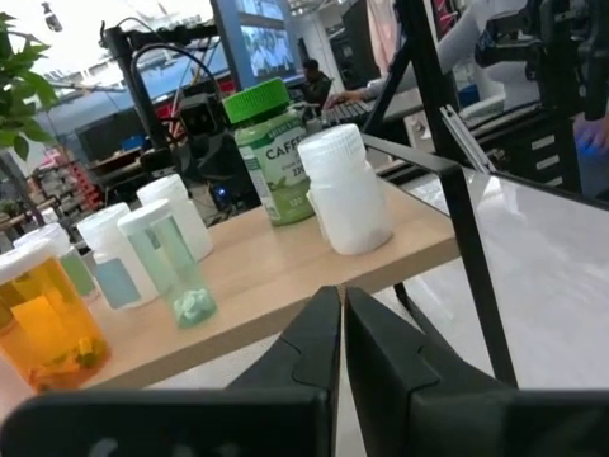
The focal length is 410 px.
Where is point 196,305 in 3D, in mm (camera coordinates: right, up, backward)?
(-56, -39, -209)

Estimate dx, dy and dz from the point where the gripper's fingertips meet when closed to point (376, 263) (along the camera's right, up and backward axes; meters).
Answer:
(0.026, 0.003, -0.097)

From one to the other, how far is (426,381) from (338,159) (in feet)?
0.493

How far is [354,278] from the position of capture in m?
0.200

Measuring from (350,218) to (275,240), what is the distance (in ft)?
0.290

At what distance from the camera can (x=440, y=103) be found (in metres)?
0.809

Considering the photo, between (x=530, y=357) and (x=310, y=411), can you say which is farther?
(x=530, y=357)

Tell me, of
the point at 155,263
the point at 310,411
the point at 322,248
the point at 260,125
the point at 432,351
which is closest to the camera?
the point at 310,411

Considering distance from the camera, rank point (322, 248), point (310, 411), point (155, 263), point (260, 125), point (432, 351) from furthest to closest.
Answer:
point (260, 125), point (322, 248), point (155, 263), point (432, 351), point (310, 411)

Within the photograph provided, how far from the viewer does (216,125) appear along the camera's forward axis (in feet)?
1.764

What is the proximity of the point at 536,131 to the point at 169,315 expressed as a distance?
2.838 ft

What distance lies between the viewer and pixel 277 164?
0.299 meters

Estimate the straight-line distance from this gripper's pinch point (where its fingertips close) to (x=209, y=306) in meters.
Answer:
0.124

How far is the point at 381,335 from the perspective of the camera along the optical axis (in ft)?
0.248

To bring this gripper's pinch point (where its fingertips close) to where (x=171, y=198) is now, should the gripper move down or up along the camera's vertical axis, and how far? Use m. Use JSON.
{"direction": "up", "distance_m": 0.041}

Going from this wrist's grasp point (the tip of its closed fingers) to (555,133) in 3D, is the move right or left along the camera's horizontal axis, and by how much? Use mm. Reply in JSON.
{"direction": "right", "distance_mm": 512}

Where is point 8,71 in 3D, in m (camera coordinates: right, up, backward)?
(-0.359, 0.190, -0.493)

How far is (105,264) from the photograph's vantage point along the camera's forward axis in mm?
255

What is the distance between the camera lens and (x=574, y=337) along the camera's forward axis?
0.300 m

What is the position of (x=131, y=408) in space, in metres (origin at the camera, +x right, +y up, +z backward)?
(-0.015, -0.015, -0.035)

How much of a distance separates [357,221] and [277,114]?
0.130 meters

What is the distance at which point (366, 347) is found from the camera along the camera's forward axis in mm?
79

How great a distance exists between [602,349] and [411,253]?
0.185 meters

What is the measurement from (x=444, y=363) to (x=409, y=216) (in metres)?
0.181

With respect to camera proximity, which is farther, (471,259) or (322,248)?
(322,248)

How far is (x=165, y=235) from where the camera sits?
7.81 inches

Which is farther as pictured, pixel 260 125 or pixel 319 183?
pixel 260 125
